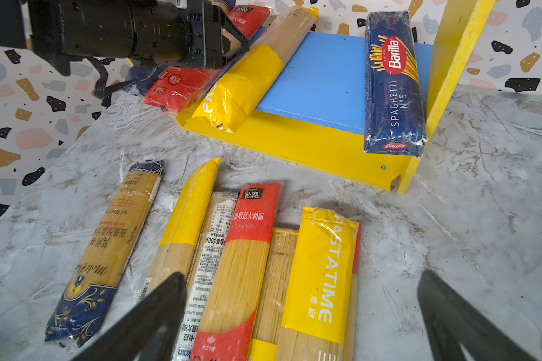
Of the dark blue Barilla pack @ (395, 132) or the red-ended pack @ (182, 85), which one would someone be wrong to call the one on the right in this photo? the red-ended pack
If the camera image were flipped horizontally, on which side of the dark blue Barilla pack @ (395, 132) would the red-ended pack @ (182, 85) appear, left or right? right
